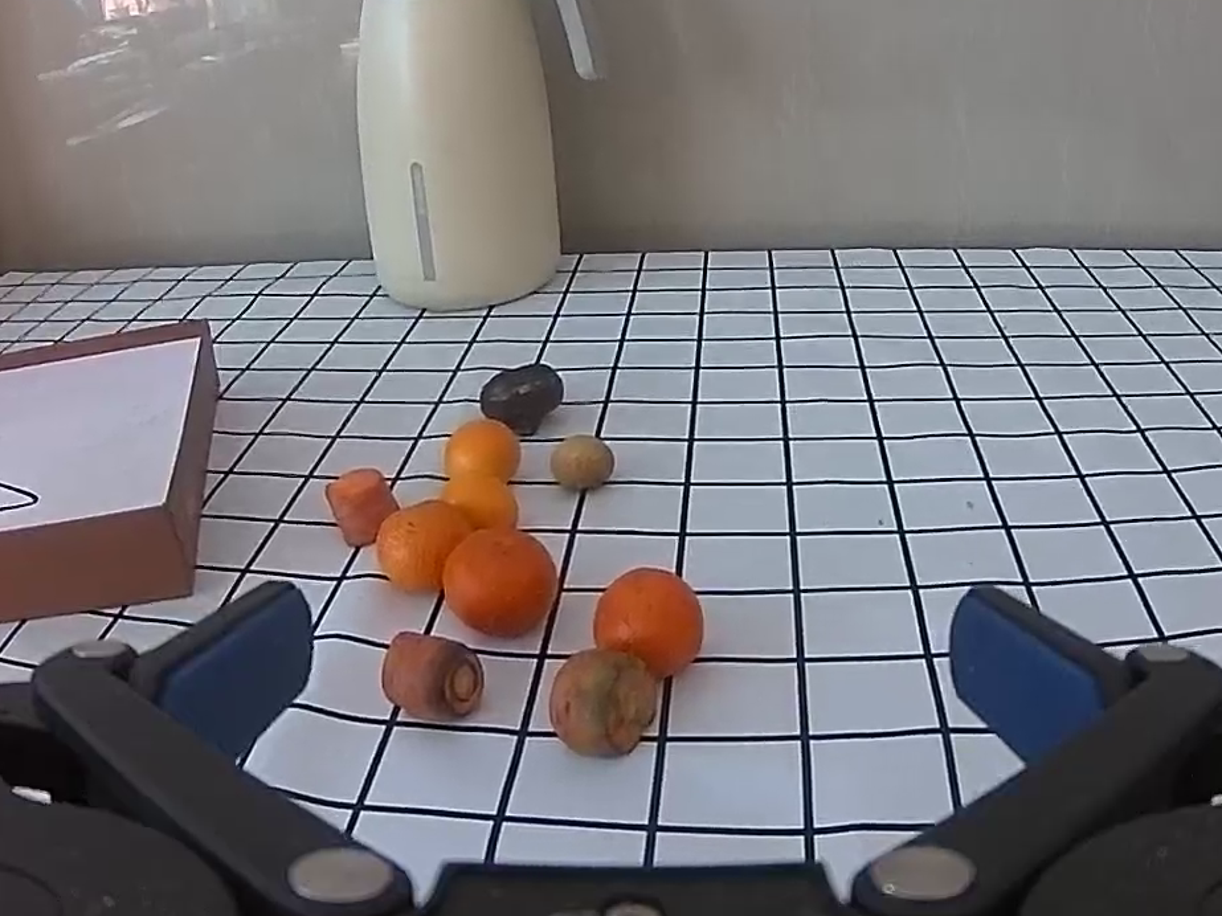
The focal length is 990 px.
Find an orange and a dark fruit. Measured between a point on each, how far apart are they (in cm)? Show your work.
Orange: pixel (648, 617), depth ≈ 32.0 cm
Dark fruit: pixel (515, 396), depth ≈ 48.3 cm
Offset across the image ≈ 9.3 cm
Depth offset = 48.3 - 32.0 = 16.3 cm
Distance = sqrt(offset across the image^2 + depth offset^2) = sqrt(9.3^2 + 16.3^2) = 18.8 cm
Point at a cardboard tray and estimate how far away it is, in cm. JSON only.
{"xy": [15, 486], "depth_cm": 45.0}
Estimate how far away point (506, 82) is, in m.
0.602
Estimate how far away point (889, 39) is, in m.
0.671
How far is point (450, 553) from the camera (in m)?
0.355
